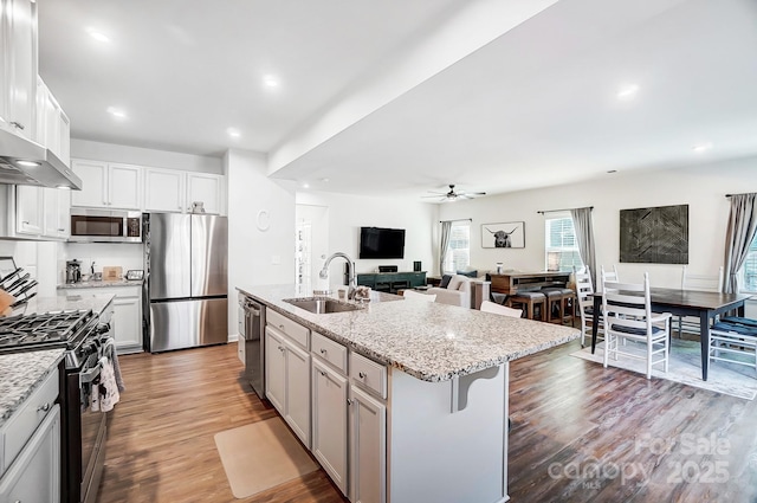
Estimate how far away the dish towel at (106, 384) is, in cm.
169.1
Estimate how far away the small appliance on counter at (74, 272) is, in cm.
421.9
